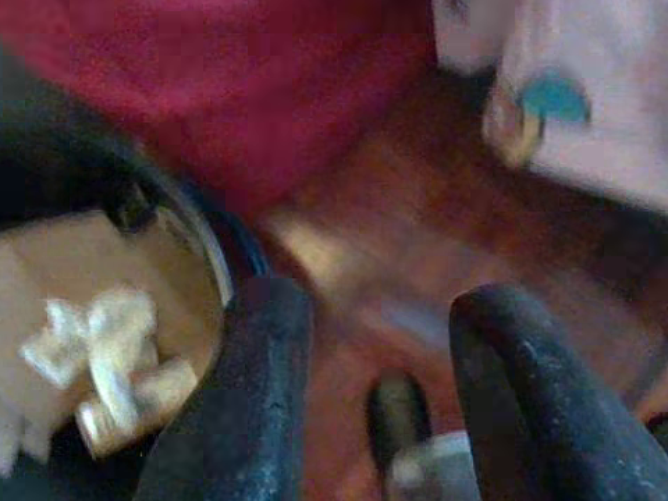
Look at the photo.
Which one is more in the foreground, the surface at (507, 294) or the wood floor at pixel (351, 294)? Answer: The surface at (507, 294)
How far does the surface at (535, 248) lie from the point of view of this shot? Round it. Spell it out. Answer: Sixty-four centimetres
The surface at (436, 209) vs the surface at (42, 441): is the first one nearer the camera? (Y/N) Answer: N
